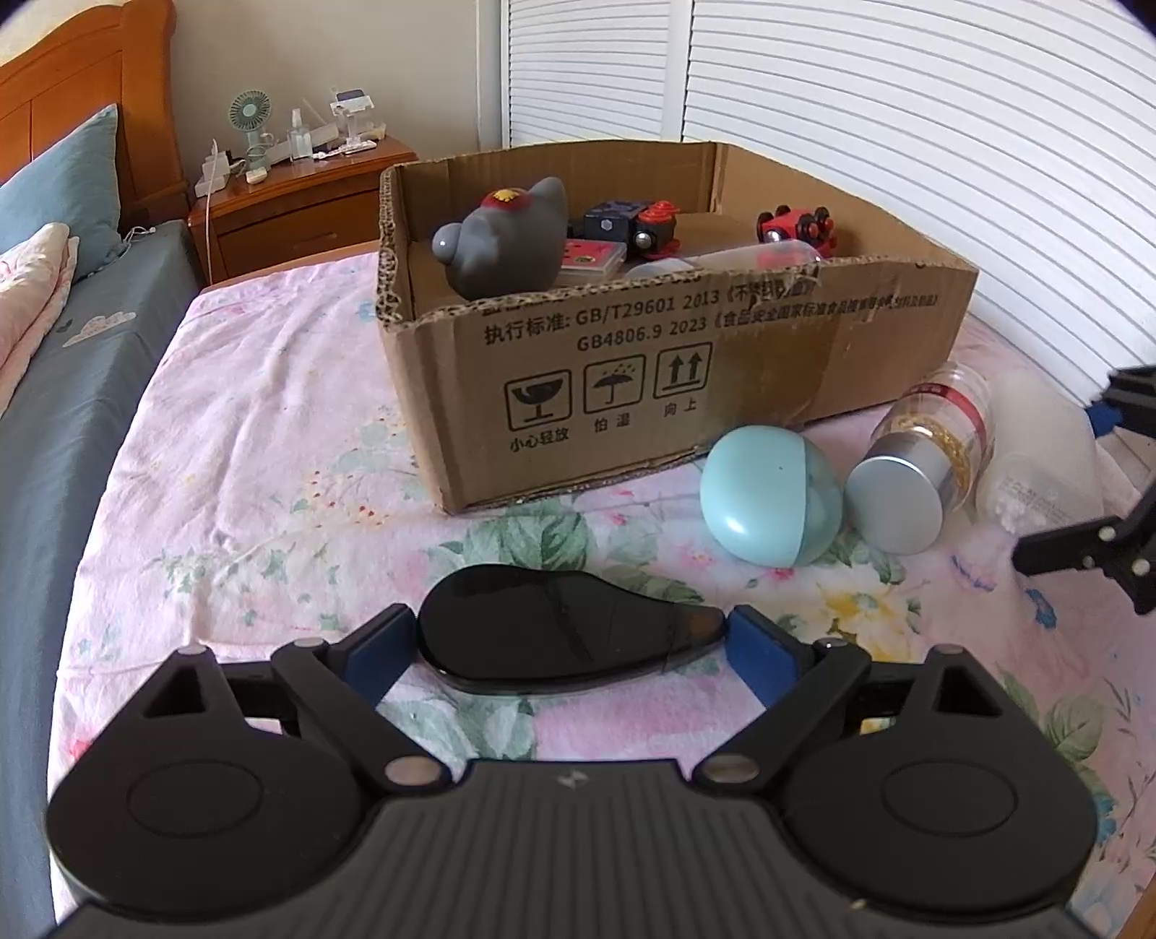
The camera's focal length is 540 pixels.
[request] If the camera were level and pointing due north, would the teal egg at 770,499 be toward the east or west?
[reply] East
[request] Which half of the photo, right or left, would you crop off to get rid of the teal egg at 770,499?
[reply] Right
